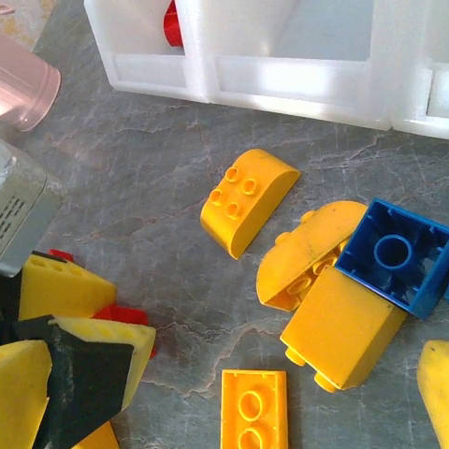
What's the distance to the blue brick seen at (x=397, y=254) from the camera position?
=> The camera is 14.0 cm from the blue brick seen at (x=397, y=254).
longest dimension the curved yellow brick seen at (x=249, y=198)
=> 6.0 cm.
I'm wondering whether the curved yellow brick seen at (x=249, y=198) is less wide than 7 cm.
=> Yep
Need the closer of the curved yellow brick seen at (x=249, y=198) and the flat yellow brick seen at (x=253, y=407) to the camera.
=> The flat yellow brick is in front.
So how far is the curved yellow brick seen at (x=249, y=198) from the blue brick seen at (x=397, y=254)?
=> Best guess: 8.8 cm.
